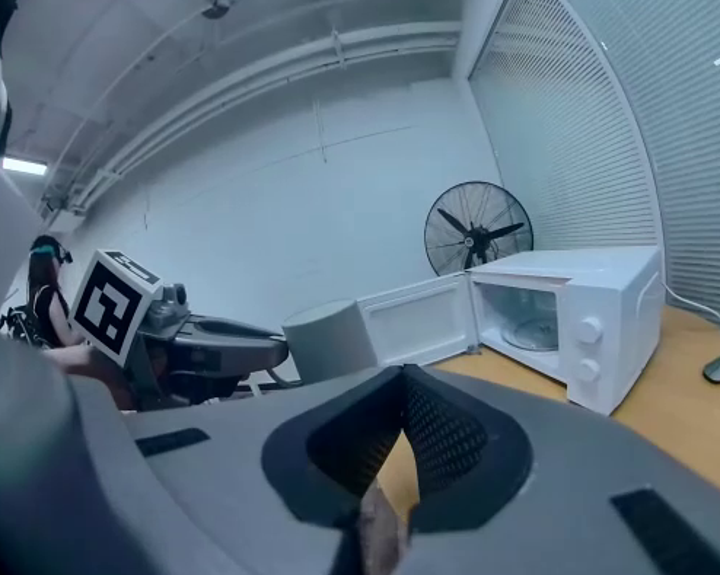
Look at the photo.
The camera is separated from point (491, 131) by 120.4 centimetres.
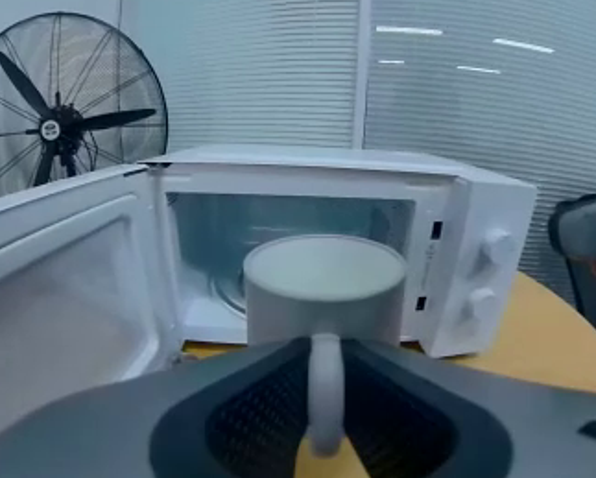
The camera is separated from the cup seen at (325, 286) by 11.5 centimetres.
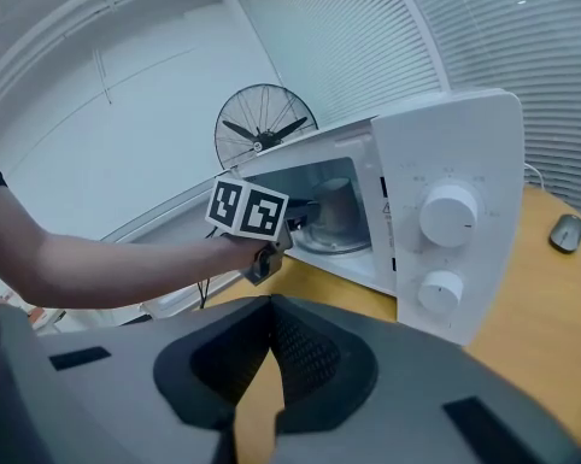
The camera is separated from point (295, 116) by 97.4 centimetres.
